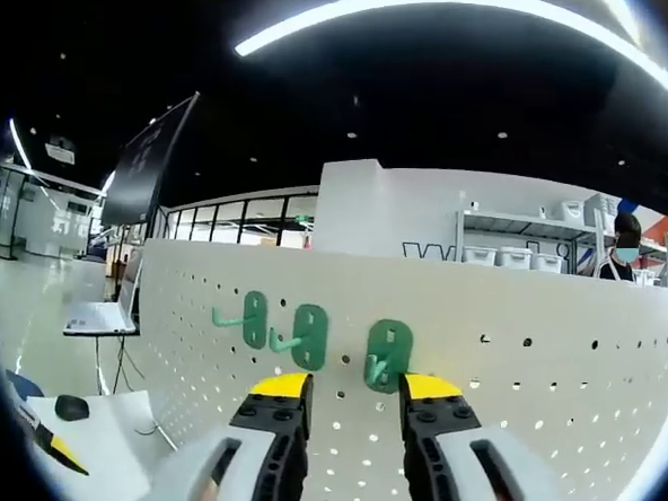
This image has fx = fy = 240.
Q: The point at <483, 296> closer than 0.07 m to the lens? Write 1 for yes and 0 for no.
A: 0
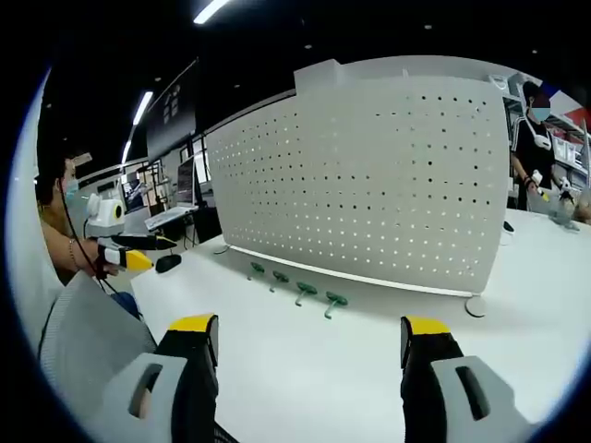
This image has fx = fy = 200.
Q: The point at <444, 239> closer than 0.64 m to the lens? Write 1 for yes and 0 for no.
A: 1
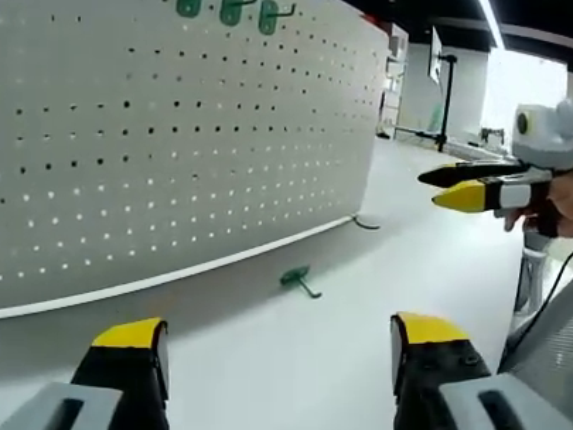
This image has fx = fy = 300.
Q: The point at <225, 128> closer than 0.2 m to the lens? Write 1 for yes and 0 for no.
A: 0
